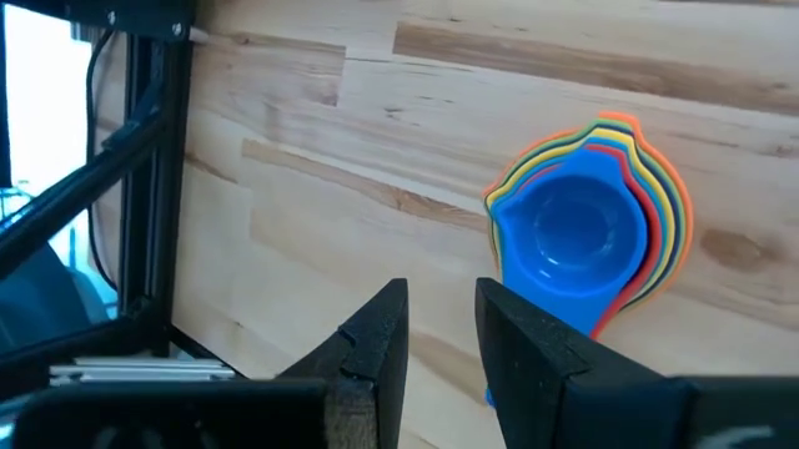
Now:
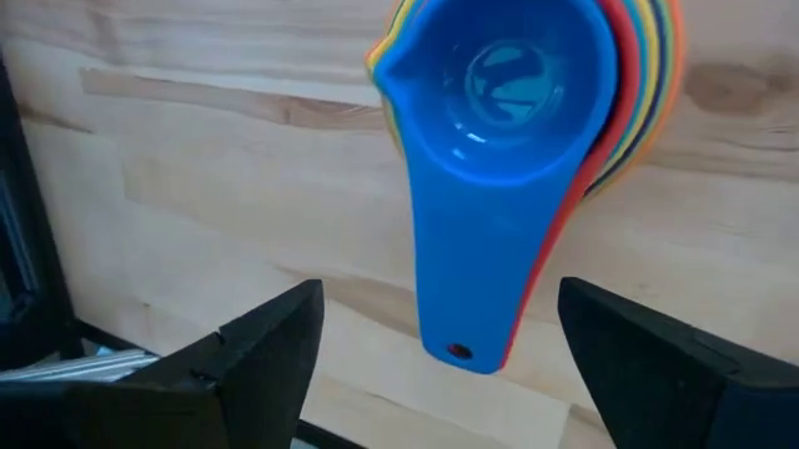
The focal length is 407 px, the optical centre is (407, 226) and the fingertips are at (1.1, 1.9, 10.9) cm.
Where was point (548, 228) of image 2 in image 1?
[594, 329]
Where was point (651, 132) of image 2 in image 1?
[669, 276]
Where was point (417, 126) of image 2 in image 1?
[516, 249]
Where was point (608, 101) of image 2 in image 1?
[640, 258]
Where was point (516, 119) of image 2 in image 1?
[580, 255]
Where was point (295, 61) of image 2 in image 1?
[413, 167]
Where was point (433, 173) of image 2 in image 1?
[521, 279]
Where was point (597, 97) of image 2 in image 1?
[633, 254]
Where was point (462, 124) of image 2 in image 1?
[545, 252]
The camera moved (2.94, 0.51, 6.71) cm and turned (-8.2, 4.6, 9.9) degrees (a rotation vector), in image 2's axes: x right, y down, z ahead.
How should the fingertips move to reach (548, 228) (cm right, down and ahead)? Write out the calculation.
Match in image 1: (594, 329)
Lens distortion: small, but the shift is too small to rely on once the turn is undone
Estimated depth ≈ 11.3 cm
Right of the camera = (x - centre x) * depth / focal length = (548 - 407) * 11.3 / 407 = 3.9 cm
Down from the camera = (y - centre y) * depth / focal length = (228 - 226) * 11.3 / 407 = 0.1 cm
Offset = (right, down, depth) - fingertips = (3.9, 0.1, 11.3) - (1.1, 1.9, 10.9) = (2.8, -1.8, 0.4) cm
Between the fingers? maybe
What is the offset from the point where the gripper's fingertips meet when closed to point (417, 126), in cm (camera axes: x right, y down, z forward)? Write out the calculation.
Match in image 1: (516, 249)
Lens distortion: small
With the camera's turn undone = (516, 249) rotated by (8.2, -4.6, -9.9) degrees = (480, 175)
Disparity in x = 480 - 417 = 63 px
Pixels from centre = 480 - 407 = 73 px
Depth = (focal length * move right - pixels from centre * move ahead) / disparity = (407 * 2.94 - 73 * 6.71) / 63 = (1196.58 - 489.83) / 63 = 706.75 / 63 = 11.2 cm
Right of the camera = (x - centre x) * depth / focal length = (417 - 407) * 11.2 / 407 = 0.3 cm
Down from the camera = (y - centre y) * depth / focal length = (126 - 226) * 11.2 / 407 = -2.8 cm
Offset = (right, down, depth) - fingertips = (0.3, -2.8, 11.2) - (1.1, 1.9, 10.9) = (-0.8, -4.7, 0.3) cm
Between the fingers? no
